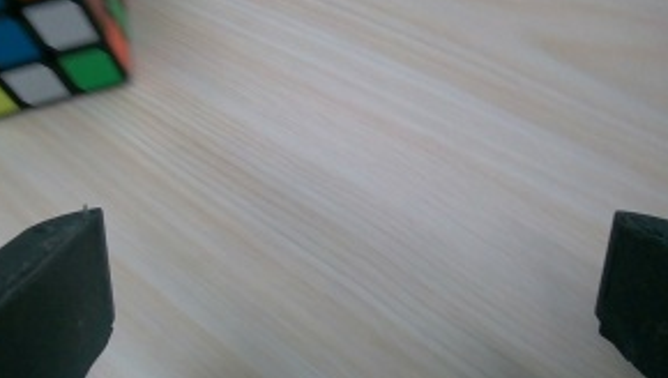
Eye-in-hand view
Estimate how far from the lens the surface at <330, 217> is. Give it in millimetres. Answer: 139 mm
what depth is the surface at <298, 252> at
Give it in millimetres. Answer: 134 mm
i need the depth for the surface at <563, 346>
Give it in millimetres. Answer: 118 mm
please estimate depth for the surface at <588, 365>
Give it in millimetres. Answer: 116 mm
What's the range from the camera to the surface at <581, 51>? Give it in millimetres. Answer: 164 mm
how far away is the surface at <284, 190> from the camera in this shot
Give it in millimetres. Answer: 145 mm
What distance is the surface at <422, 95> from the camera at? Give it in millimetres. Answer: 159 mm
